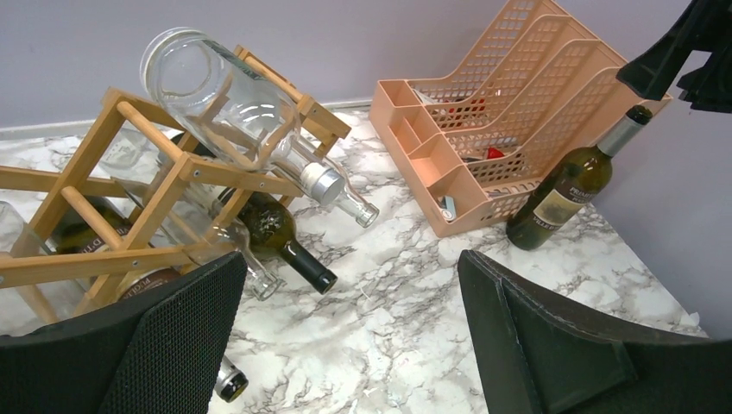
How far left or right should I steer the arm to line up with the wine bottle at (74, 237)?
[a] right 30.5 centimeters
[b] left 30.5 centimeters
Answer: [b]
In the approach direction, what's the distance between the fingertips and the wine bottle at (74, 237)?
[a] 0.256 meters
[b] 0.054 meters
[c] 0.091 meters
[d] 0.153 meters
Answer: [d]
